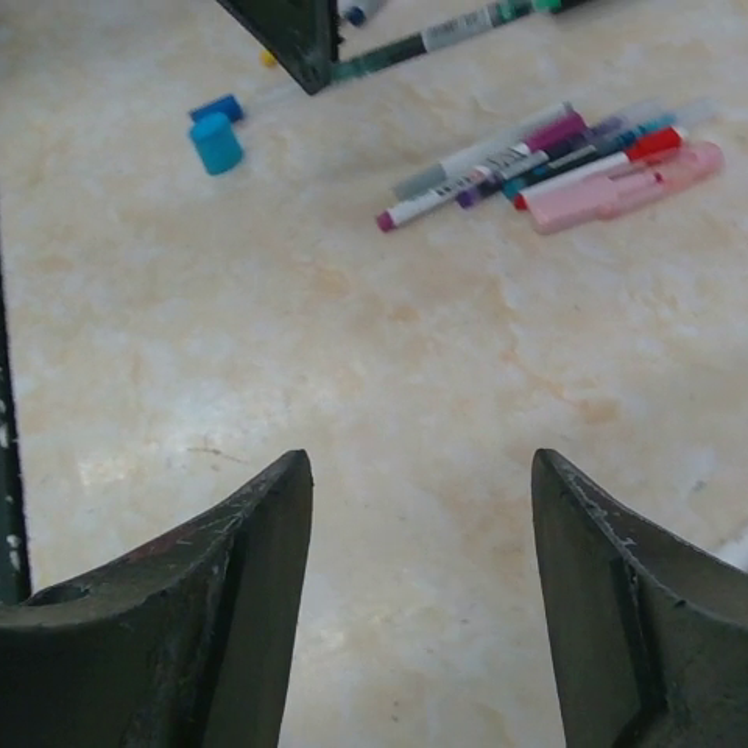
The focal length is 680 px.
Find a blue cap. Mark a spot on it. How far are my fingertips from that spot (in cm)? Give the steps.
Where the fingertips would meet: pixel (421, 472), depth ≈ 14.9 cm
Blue cap: pixel (217, 144), depth ≈ 40.0 cm
Ahead = object depth - fingertip depth = 40.0 - 14.9 = 25.1 cm
Right of the fingertips ≈ -12.9 cm
Down from the fingertips ≈ -16.0 cm
Straight-line distance = √(ahead² + right² + down²) = √(25.1² + (-12.9)² + (-16.0)²) = 32.4 cm
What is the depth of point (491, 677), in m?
0.279
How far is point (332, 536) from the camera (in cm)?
31.0
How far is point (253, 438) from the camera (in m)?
0.334
